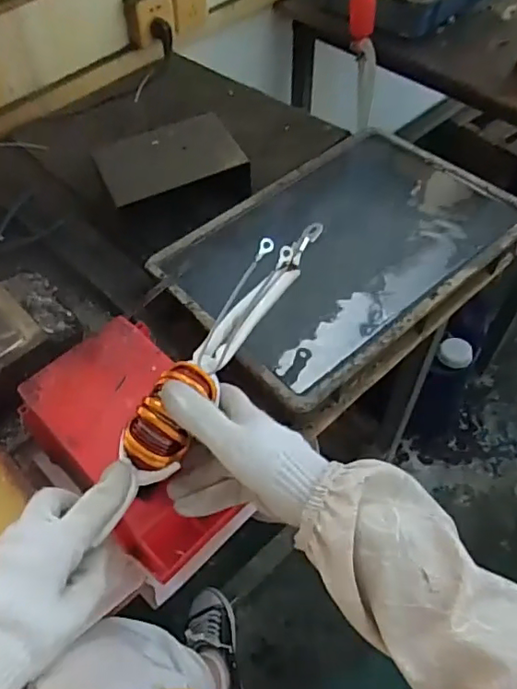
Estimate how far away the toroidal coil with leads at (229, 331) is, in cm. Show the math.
Edge pixels: (310, 224), (147, 486)
True span ≈ 27.8 cm
Span in pixels = √((310 - 147)² + (486 - 224)²) = 309 px
Focal length ≈ 570 px
Depth = focal length × true span / span in pixels = 570 × 27.8 / 309 = 51.3 cm
